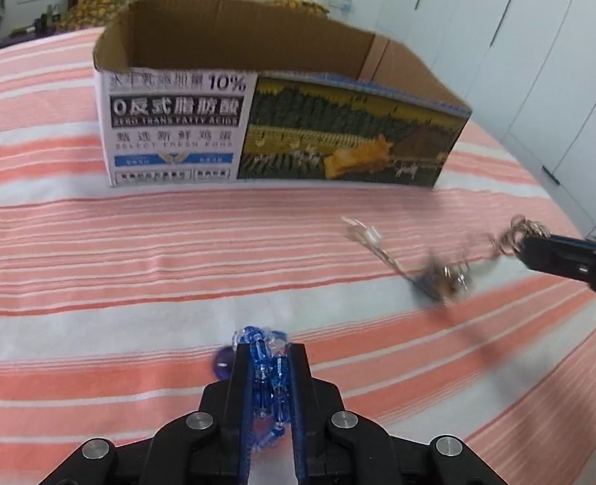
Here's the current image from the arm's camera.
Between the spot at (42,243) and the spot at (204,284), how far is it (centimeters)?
9.8 cm

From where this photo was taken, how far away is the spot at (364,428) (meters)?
0.073 m

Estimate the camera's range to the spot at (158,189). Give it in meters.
0.204 m

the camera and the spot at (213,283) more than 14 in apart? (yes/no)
no

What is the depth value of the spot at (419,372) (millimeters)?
162 mm

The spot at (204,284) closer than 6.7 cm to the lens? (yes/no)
no

